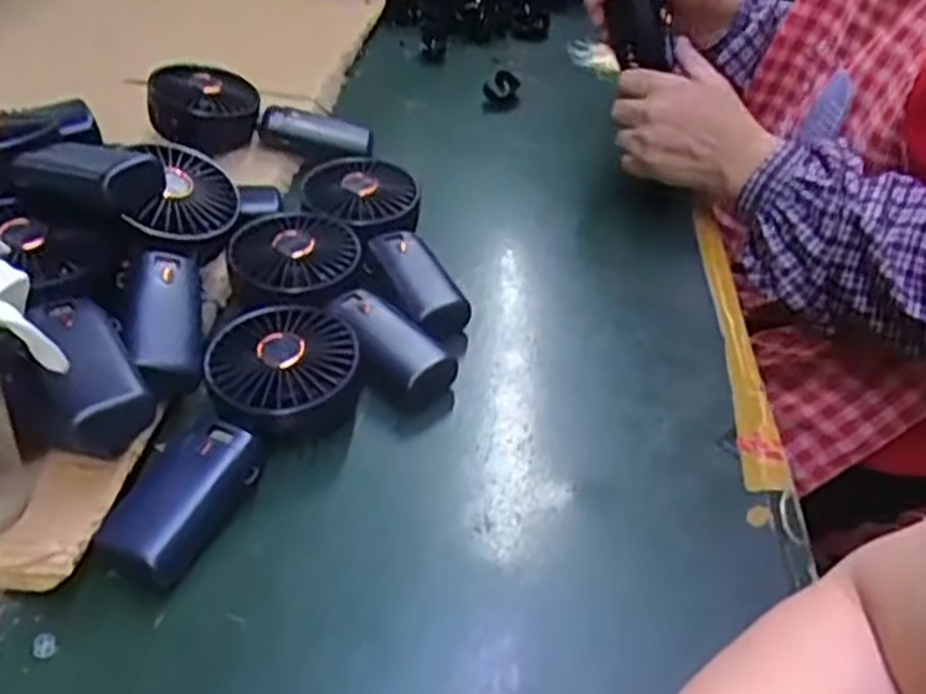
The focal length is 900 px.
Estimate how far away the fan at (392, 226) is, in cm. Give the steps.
Edge pixels: (325, 161), (465, 327)
True span: about 15.3 cm
Apparent span = sqrt((465 - 325)^2 + (327 - 161)^2) = 217 px
Distance = focal length * true span / apparent span = 900 * 15.3 / 217 = 63.5 cm
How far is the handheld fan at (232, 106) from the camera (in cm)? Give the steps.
Edge pixels: (148, 77), (368, 155)
True span: about 19.4 cm
Apparent span = sqrt((368 - 148)^2 + (155 - 77)^2) = 233 px
Distance = focal length * true span / apparent span = 900 * 19.4 / 233 = 74.9 cm
